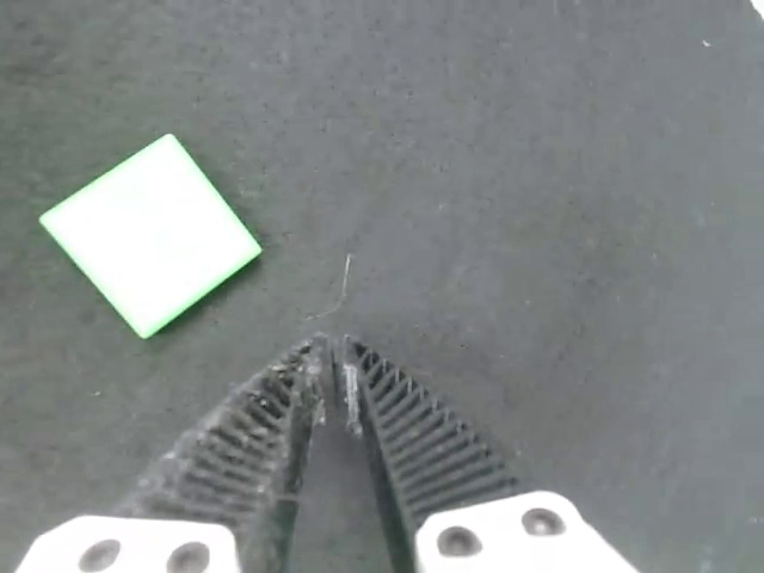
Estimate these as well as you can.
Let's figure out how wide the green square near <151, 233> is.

3.7 centimeters.

